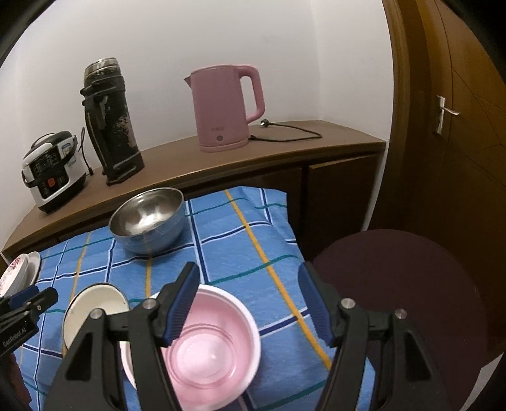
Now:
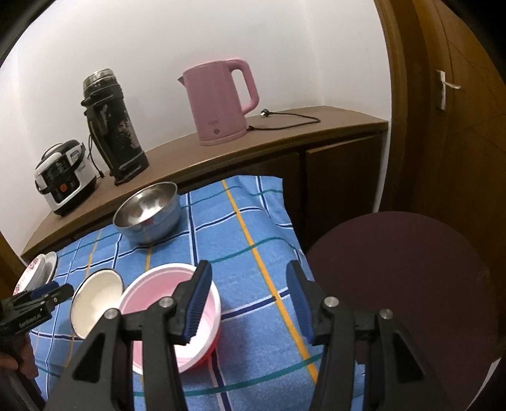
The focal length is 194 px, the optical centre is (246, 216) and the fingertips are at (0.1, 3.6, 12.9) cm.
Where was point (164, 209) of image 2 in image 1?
[171, 219]
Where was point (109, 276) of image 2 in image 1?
[108, 292]
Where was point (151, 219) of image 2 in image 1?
[155, 228]
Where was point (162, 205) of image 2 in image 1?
[164, 213]
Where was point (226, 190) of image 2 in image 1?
[231, 201]
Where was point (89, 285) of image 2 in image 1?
[83, 301]
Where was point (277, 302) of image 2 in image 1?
[299, 321]
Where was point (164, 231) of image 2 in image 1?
[168, 242]
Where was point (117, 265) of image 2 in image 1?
[112, 277]
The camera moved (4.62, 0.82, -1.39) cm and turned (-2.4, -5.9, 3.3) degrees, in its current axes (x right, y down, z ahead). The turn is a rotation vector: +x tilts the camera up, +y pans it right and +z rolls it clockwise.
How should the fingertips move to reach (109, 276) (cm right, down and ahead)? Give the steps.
Same point in image 1: (108, 292)
Lens distortion: too large to triangulate
Estimated depth ≈ 20.1 cm
Right of the camera ≈ -18.2 cm
Down from the camera ≈ 8.0 cm
From the fingertips = (right, down, depth) - fingertips = (-18.2, 8.0, 20.1) - (0.1, 3.6, 12.9) = (-18.3, 4.4, 7.2) cm
Would closing now pinch that exact spot? no
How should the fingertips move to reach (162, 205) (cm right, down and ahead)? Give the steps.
Same point in image 1: (164, 213)
Lens distortion: too large to triangulate
Estimated depth ≈ 32.5 cm
Right of the camera ≈ -15.2 cm
Down from the camera ≈ -1.9 cm
From the fingertips = (right, down, depth) - fingertips = (-15.2, -1.9, 32.5) - (0.1, 3.6, 12.9) = (-15.3, -5.5, 19.6) cm
Would closing now pinch that exact spot? no
